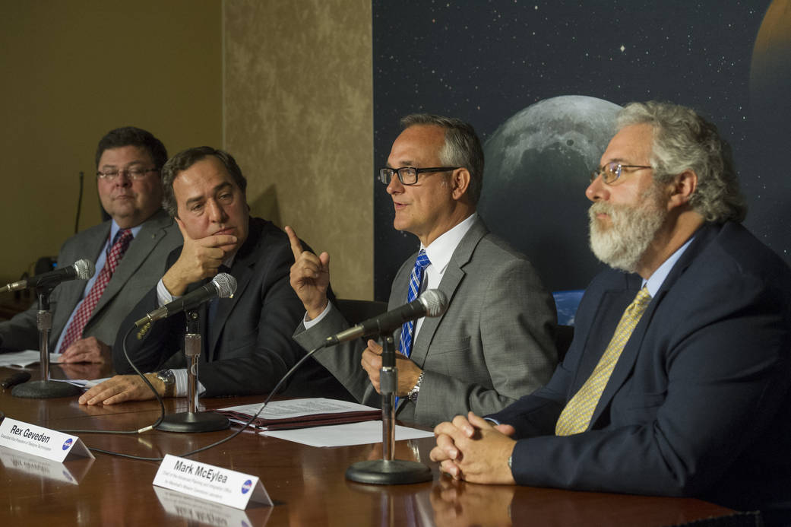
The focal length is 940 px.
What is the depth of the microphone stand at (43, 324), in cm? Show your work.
Edge pixels: (39, 287), (72, 396)
Real span across the view ~ 33.8 cm
Apparent span = sqrt((72 - 39)**2 + (396 - 287)**2) = 114 px
Distance from the camera = focal length * real span / apparent span = 940 * 33.8 / 114 = 278.7 cm
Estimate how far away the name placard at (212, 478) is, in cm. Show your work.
Edge pixels: (157, 471), (271, 500)
Real span across the view ~ 20.7 cm
Apparent span = sqrt((271 - 157)**2 + (500 - 471)**2) = 118 px
Distance from the camera = focal length * real span / apparent span = 940 * 20.7 / 118 = 164.9 cm
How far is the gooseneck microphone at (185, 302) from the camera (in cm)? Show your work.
Edge pixels: (135, 321), (236, 287)
Real span across the view ~ 25.3 cm
Apparent span = sqrt((236 - 135)**2 + (321 - 287)**2) = 107 px
Distance from the camera = focal length * real span / apparent span = 940 * 25.3 / 107 = 222.3 cm
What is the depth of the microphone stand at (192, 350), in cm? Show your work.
Edge pixels: (195, 310), (162, 431)
Real span across the view ~ 30.0 cm
Apparent span = sqrt((195 - 162)**2 + (431 - 310)**2) = 125 px
Distance from the camera = focal length * real span / apparent span = 940 * 30.0 / 125 = 225.6 cm
